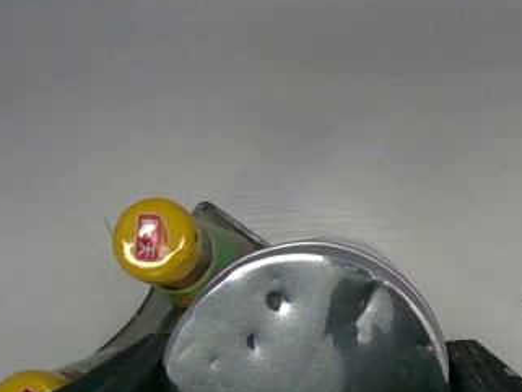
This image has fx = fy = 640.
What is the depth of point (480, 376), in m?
0.113
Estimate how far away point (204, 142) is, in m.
0.446
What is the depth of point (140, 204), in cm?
24.5
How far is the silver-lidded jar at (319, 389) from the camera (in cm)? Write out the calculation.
Real size ≈ 5.3 cm
Endpoints: (166, 389), (448, 389)
Size in pixels = 448 - 166 = 282 px
Distance from the camera = focal length × real size / size in pixels = 640 × 5.3 / 282 = 12.0 cm
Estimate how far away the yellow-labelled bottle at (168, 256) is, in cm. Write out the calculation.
Real size ≈ 3.0 cm
Endpoints: (151, 283), (194, 218)
Size in pixels = √((194 - 151)² + (283 - 218)²) = 78 px
Distance from the camera = focal length × real size / size in pixels = 640 × 3.0 / 78 = 24.6 cm
